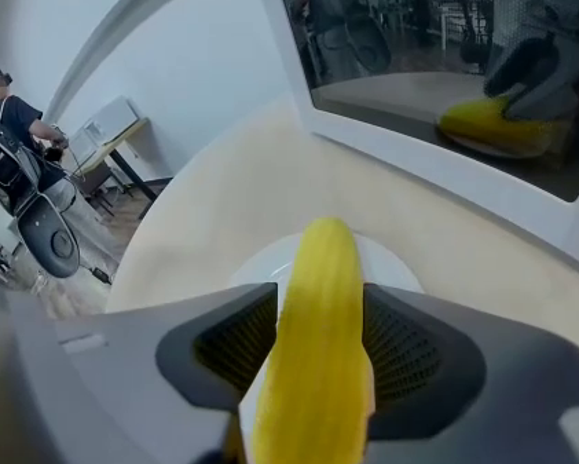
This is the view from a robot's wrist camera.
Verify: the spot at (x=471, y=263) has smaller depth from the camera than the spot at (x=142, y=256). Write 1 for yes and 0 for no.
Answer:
1
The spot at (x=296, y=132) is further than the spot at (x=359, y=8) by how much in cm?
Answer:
The spot at (x=296, y=132) sits 22.9 centimetres further back.
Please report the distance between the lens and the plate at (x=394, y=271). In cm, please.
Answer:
I'd say 13.7 centimetres.
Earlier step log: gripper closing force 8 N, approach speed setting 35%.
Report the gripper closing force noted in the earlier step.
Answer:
8 N
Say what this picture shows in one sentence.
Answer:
The picture shows a gripper holding a long yellow food-like item over a white plate, in front of an appliance with a dark, reflective front.
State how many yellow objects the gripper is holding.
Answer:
The gripper is holding one yellow object.
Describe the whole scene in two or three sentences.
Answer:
A gripper with dark, ridged pads holds a long yellow object, which looks like a banana or an ear of corn, above a white plate on a pale, round-edged table. A white-framed appliance with a dark, reflective front stands on the table behind it. In the background on the left, a person in a dark top is near a small table against a white wall.
